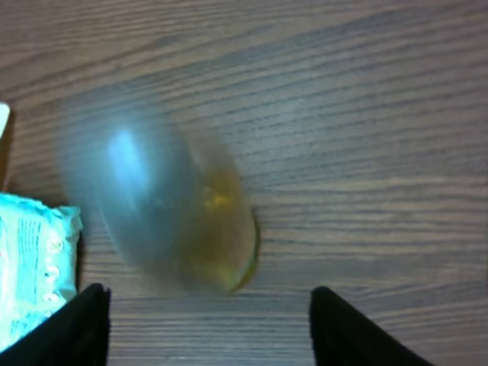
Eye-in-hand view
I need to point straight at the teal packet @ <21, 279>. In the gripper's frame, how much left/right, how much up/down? Left by 13.4 cm, down by 8.1 cm.
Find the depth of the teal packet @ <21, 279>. 22.2 cm.
